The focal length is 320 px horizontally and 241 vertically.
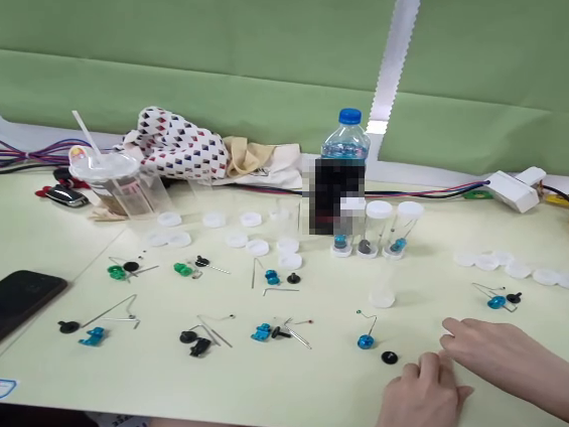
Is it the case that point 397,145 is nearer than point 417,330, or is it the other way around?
point 417,330

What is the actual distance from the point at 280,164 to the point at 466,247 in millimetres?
411

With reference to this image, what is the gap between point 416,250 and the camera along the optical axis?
19.74 inches

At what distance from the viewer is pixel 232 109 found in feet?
2.133

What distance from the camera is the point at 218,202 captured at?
0.626 m

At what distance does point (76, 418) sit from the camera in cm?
82.5

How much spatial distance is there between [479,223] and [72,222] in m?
0.717

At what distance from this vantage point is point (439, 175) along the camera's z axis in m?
0.632

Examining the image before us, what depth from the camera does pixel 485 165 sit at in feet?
1.955

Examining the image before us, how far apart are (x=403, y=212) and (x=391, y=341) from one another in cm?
22.3

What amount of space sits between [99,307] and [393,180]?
567mm

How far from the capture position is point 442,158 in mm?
609

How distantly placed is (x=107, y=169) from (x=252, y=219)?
0.774ft

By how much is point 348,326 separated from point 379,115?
0.479 m

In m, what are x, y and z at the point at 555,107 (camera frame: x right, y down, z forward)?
(0.433, -0.225, 0.495)

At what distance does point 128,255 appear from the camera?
0.520 meters

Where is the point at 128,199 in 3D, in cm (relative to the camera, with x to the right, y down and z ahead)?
(-25.0, -2.6, 58.2)

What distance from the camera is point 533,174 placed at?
55.9 centimetres

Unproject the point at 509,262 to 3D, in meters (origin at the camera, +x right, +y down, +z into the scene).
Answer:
(0.366, 0.102, 0.464)
